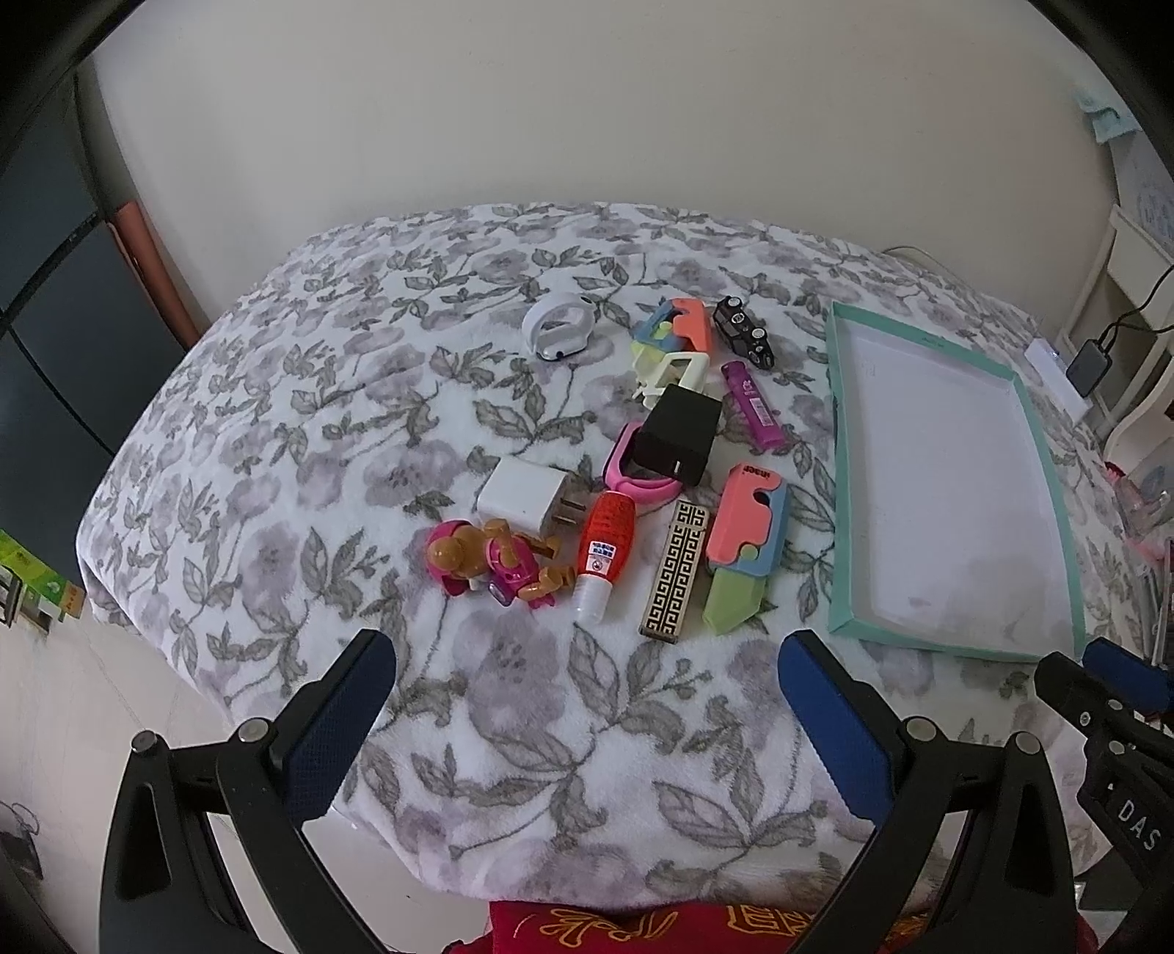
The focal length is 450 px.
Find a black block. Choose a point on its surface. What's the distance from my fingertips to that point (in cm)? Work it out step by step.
Where the fingertips would meet: at (584, 622), depth ≈ 13.1 cm
Black block: at (676, 435), depth ≈ 24.9 cm
Ahead = object depth - fingertip depth = 24.9 - 13.1 = 11.8 cm
Right of the fingertips ≈ 5.2 cm
Down from the fingertips ≈ -7.4 cm
Distance = √(ahead² + right² + down²) = √(11.8² + 5.2² + (-7.4)²) = 14.9 cm
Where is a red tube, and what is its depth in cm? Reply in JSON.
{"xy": [606, 552], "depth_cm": 24.2}
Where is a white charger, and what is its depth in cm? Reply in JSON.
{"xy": [522, 496], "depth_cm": 25.8}
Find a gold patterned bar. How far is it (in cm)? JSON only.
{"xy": [676, 574], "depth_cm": 23.7}
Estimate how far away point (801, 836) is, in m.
0.166
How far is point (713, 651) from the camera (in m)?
0.227
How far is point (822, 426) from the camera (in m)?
0.301
